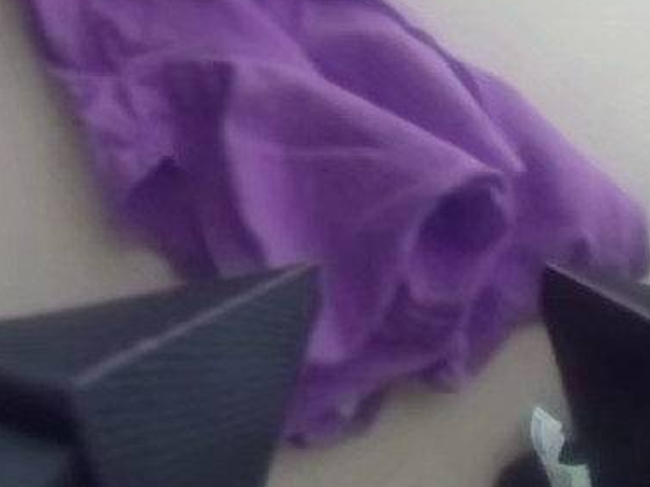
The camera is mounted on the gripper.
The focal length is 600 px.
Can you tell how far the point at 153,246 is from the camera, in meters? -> 0.282
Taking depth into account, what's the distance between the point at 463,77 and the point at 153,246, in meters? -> 0.165
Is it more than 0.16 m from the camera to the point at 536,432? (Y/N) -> Y
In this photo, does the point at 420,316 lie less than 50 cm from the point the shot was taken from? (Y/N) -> Y
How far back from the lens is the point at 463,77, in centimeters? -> 23.6
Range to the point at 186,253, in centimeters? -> 26.8
